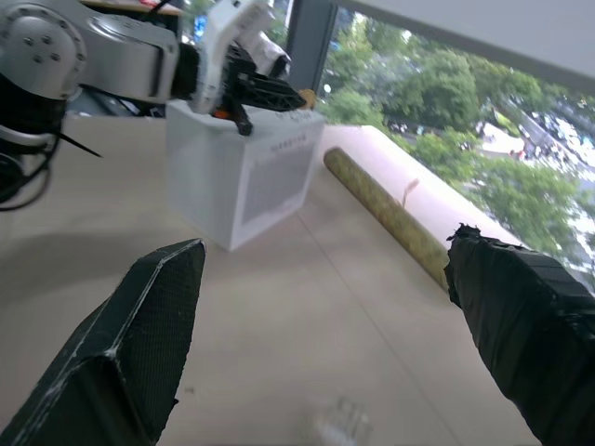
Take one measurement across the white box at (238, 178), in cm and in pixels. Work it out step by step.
True size ≈ 18.7 cm
Edge pixels: (166, 173), (308, 183)
Apparent size = √((308 - 166)² + (183 - 173)²) = 142 px
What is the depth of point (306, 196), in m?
0.581
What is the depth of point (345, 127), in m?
0.865
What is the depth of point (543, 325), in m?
0.066
